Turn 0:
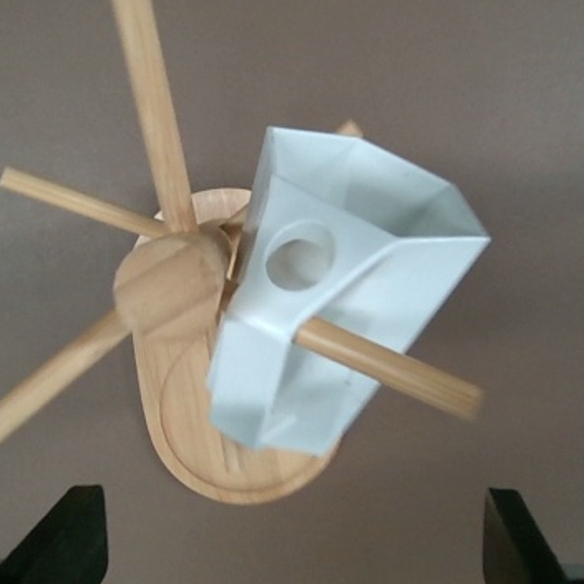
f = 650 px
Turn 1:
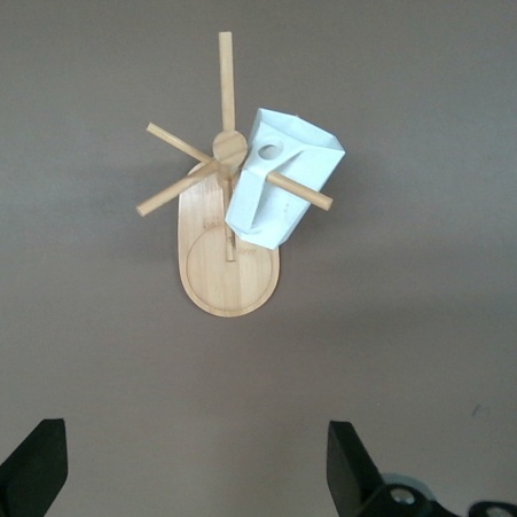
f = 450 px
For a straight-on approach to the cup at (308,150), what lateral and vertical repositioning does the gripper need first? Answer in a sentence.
I'd say 76 mm right and 147 mm up.
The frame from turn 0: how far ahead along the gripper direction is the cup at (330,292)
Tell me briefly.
20 mm more.
